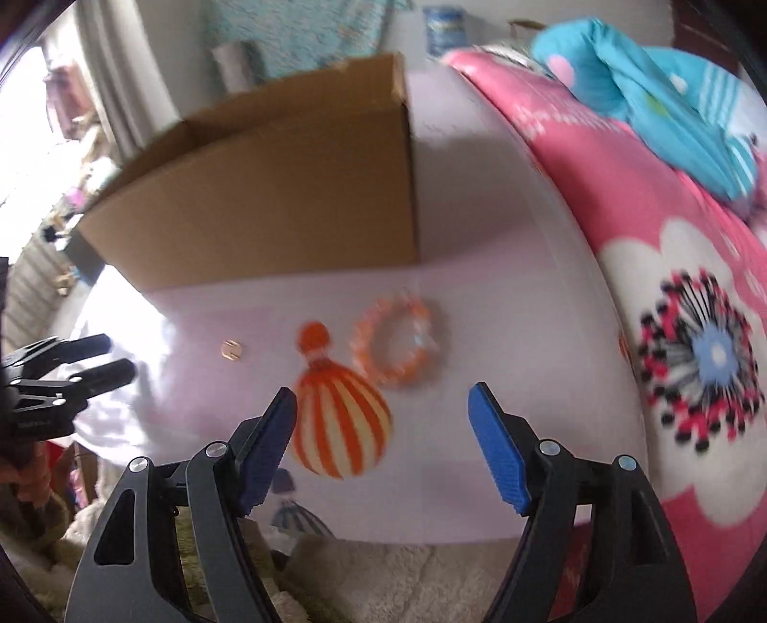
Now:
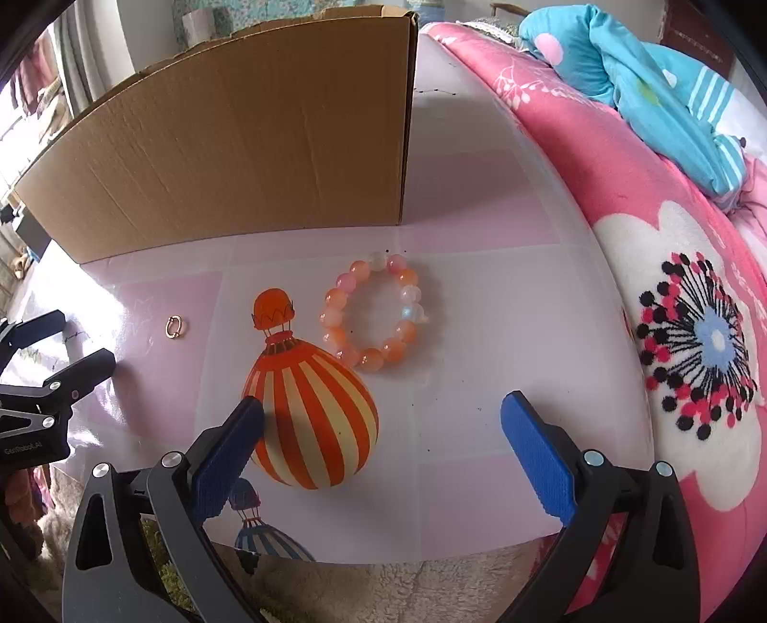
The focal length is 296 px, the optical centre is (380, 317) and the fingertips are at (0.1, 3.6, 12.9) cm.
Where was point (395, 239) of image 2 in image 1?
[413, 278]
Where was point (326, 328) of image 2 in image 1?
[355, 353]
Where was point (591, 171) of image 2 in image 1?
[598, 198]
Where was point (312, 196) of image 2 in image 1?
[342, 248]
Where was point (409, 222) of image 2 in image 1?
[425, 261]
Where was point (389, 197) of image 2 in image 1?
[404, 246]
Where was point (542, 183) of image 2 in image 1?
[548, 216]
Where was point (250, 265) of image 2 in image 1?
[296, 301]
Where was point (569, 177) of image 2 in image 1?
[576, 206]
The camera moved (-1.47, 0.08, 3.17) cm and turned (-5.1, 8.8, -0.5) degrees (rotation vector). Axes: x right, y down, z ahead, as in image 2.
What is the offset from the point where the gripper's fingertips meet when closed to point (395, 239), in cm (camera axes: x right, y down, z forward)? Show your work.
Match in image 1: (413, 278)
Lens distortion: small
Corrected for the turn = (413, 278) rotated by (5.1, -8.8, 0.5) degrees = (368, 251)
Shift in x = 368 - 395 = -27 px
Pixels from centre = 368 - 380 = -12 px
Depth = (focal length · move right - pixels from centre · move ahead) / shift = (296 · (-1.47) - (-12) · 3.17) / (-27) = (-435.12 - (-38.04)) / (-27) = -397.08 / (-27) = 14.7 cm
Right of the camera = (x - centre x) · depth / focal length = (395 - 380) · 14.7 / 296 = 0.7 cm
Down from the camera = (y - centre y) · depth / focal length = (239 - 317) · 14.7 / 296 = -3.9 cm
Offset = (right, down, depth) - fingertips = (0.7, -3.9, 14.7) - (0.1, 3.6, 12.9) = (0.6, -7.5, 1.8) cm
If I closed now, would that point be between the fingertips? no
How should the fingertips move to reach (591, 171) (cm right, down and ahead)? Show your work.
Match in image 1: (598, 198)
Lens distortion: too large to triangulate
Estimated depth ≈ 17.4 cm
Right of the camera ≈ 17.3 cm
Down from the camera ≈ -11.9 cm
Offset = (right, down, depth) - fingertips = (17.3, -11.9, 17.4) - (0.1, 3.6, 12.9) = (17.2, -15.5, 4.5) cm
If I closed now, would that point be between the fingertips? no
